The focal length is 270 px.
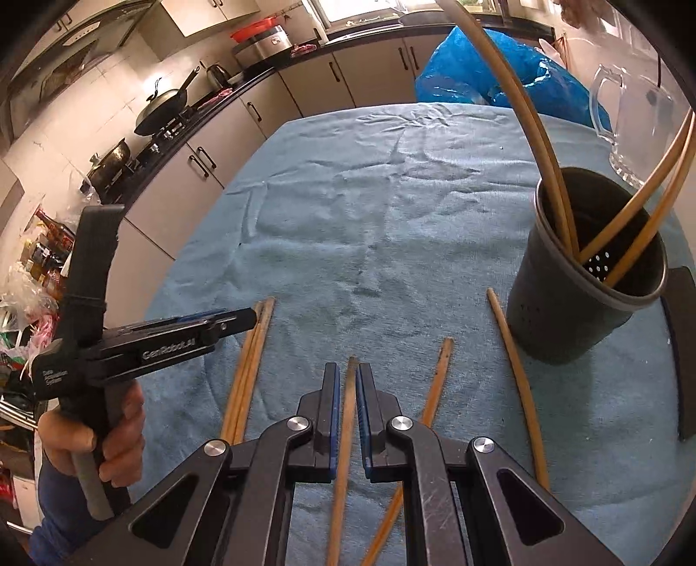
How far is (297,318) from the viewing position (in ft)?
0.73

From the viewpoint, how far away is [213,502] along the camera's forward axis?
0.149ft

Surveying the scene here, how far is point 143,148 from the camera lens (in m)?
0.98

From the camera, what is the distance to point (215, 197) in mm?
1001

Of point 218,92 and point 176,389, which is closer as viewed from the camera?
point 176,389

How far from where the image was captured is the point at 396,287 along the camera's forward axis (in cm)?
20.5

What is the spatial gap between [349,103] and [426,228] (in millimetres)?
1399

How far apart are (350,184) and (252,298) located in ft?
0.54

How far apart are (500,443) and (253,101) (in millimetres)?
1494

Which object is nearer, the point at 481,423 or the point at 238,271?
the point at 481,423

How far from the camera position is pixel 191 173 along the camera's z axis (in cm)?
85.3

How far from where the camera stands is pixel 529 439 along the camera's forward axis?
12.1 cm

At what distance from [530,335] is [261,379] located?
0.20 meters

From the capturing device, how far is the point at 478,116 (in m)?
0.28

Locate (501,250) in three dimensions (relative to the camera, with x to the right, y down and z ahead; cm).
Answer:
(12.9, -4.2, 18.7)

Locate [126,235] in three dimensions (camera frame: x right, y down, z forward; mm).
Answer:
(-749, -228, 680)

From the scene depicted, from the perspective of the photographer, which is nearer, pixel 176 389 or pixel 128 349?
pixel 128 349
